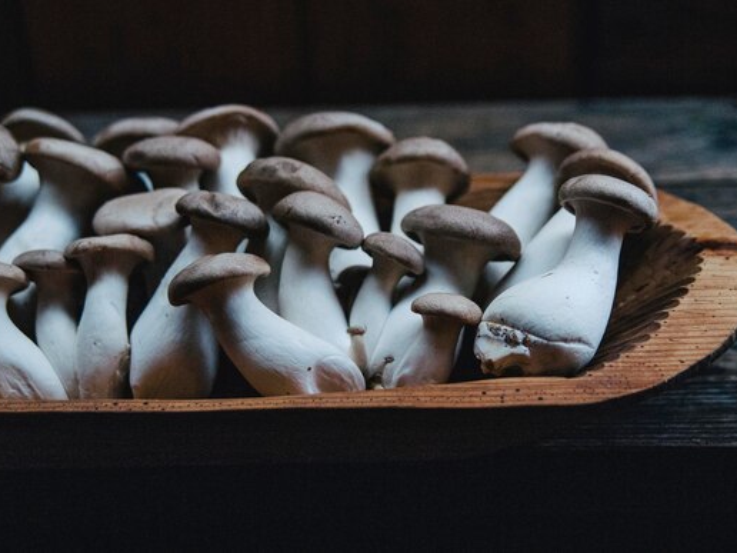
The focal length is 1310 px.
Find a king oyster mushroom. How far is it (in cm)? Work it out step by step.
Pixel: (186, 327)
Endpoints: (156, 397), (224, 193)
Size in pixels = sqrt((224 - 156)^2 + (397 - 193)^2) = 215 px
True size: about 9.9 cm
Distance = focal length * true size / size in pixels = 1310 * 9.9 / 215 = 60.3 cm
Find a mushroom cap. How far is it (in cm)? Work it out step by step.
Pixel: (463, 229)
Endpoints: (404, 216), (520, 242)
Size in pixels = sqrt((520 - 404)^2 + (242 - 216)^2) = 119 px
True size: about 5.6 cm
Distance = focal length * true size / size in pixels = 1310 * 5.6 / 119 = 61.6 cm
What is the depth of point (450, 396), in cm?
52.6
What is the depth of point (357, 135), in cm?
69.4
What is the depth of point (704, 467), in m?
0.632
